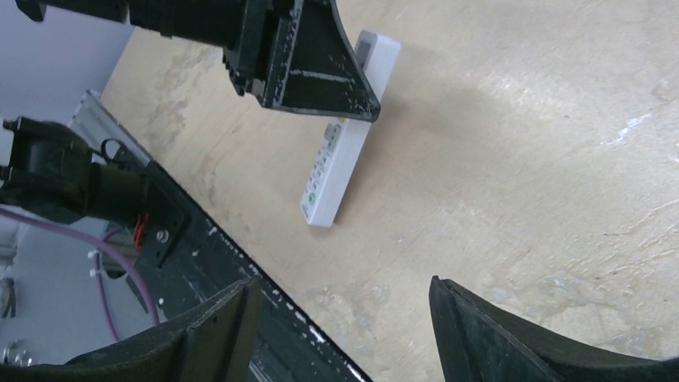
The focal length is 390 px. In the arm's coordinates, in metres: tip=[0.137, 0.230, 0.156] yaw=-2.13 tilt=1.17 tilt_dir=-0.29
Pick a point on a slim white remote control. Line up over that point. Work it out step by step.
Slim white remote control: pixel (378, 47)
Spot straight below the gripper: (461, 299)
Offset right in the picture ≈ -0.020 m
Offset up in the picture ≈ 0.160 m
Picture right, in the arm's axes = (cos(yaw), sin(yaw)) = (cos(-2.13), sin(-2.13)) = (-0.531, -0.848)
Picture up, in the arm's axes = (-sin(yaw), cos(yaw)) = (0.848, -0.531)
Move = offset right * picture right + offset up * picture up = -0.020 * (-0.531, -0.848) + 0.160 * (0.848, -0.531) = (0.146, -0.068) m
Target = tip + move = (0.137, 0.230) + (0.146, -0.068) = (0.283, 0.162) m
Distance to move = sqrt(0.146^2 + (-0.068)^2) = 0.161 m
Lined up before moving (within 0.02 m)? 0.161 >= 0.02, so no
